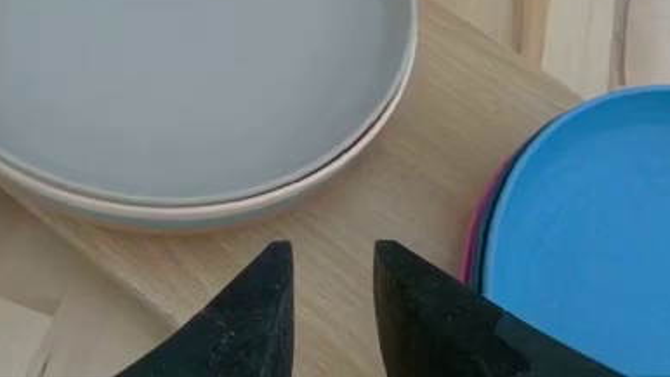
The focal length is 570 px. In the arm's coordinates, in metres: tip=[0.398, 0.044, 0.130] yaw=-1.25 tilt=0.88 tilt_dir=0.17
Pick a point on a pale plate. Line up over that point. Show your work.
Pale plate: at (148, 4)
Spot straight below the gripper: (254, 371)
Gap right in the picture ≈ -0.055 m
Gap up in the picture ≈ 0.126 m
Picture right, in the arm's axes = (cos(yaw), sin(yaw)) = (cos(-1.25), sin(-1.25)) = (0.315, -0.949)
Picture up, in the arm's axes = (-sin(yaw), cos(yaw)) = (0.949, 0.315)
Move = gap right × picture right + gap up × picture up = -0.055 × (0.315, -0.949) + 0.126 × (0.949, 0.315) = (0.102, 0.092) m
Target = tip + move = (0.398, 0.044) + (0.102, 0.092) = (0.500, 0.136) m
Distance to move = √(0.102² + 0.092²) = 0.137 m
Already lined up (within 0.02 m)? 0.137 ≥ 0.02, so no
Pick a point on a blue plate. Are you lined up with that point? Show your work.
Blue plate: at (665, 242)
Spot straight below the gripper: (254, 371)
Gap right in the picture ≈ 0.144 m
Gap up in the picture ≈ 0.041 m
Picture right, in the arm's axes = (cos(yaw), sin(yaw)) = (cos(-1.25), sin(-1.25)) = (0.315, -0.949)
Picture up, in the arm's axes = (-sin(yaw), cos(yaw)) = (0.949, 0.315)
Move = gap right × picture right + gap up × picture up = 0.144 × (0.315, -0.949) + 0.041 × (0.949, 0.315) = (0.084, -0.124) m
Target = tip + move = (0.398, 0.044) + (0.084, -0.124) = (0.482, -0.080) m
Distance to move = √(0.084² + (-0.124)²) = 0.150 m
Lined up (within 0.02 m)? 0.150 ≥ 0.02, so no
